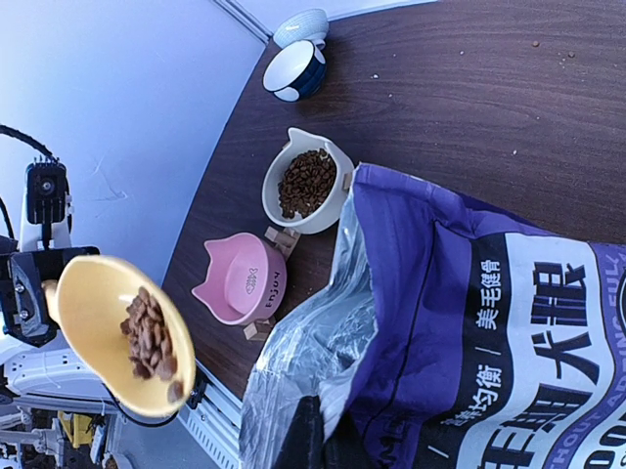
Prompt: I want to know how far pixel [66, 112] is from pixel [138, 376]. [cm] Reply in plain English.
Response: Around 62.2 cm.

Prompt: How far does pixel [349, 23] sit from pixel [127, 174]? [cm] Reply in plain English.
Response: Close to 54.0 cm.

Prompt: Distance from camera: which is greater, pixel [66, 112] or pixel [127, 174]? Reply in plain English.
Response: Pixel [127, 174], by depth.

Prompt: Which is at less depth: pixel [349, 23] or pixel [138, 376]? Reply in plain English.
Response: Pixel [138, 376] is the nearer one.

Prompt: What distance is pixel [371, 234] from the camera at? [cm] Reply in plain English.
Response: I'd estimate 11.7 cm.

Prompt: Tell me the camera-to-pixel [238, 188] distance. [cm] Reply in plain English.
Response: Estimated at 58.5 cm.

